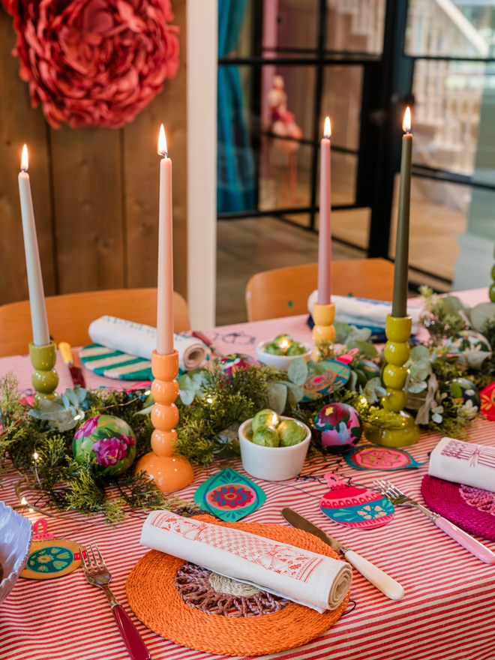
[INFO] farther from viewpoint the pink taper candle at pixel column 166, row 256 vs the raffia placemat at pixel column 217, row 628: the pink taper candle
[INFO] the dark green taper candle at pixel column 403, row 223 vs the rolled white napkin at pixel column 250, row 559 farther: the dark green taper candle
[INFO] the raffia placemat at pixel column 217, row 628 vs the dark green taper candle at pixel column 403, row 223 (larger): the dark green taper candle
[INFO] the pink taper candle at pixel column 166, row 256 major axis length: 35 cm
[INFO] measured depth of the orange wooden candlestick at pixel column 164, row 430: 165 cm
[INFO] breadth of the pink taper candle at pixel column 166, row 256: 2 cm
